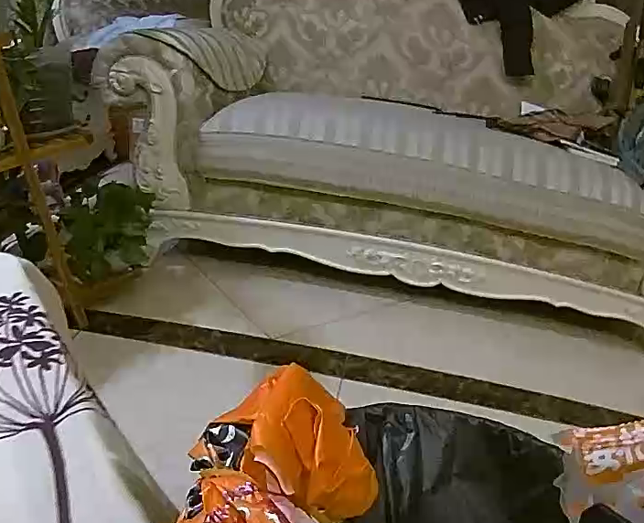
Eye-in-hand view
the depth at the point at (305, 276) (m)?
1.65
Let me know the depth of the point at (391, 92). [m]
1.90
Looking at this photo, what's the depth of the point at (388, 278) (m)?
1.66
